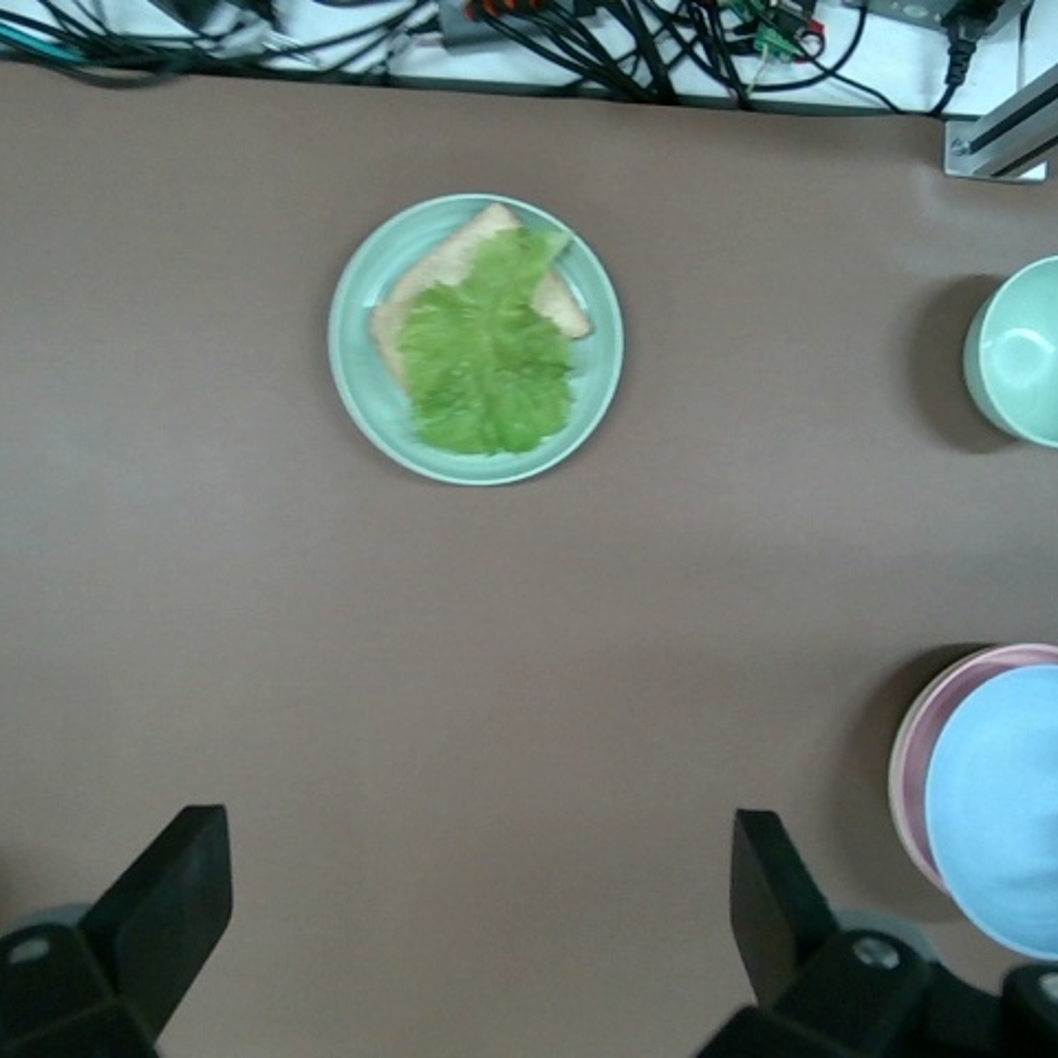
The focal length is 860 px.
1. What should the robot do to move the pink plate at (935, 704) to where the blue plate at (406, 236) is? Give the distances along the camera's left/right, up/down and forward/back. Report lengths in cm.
left 37.4 / up 32.3 / back 2.8
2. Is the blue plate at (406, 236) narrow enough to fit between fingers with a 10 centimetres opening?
no
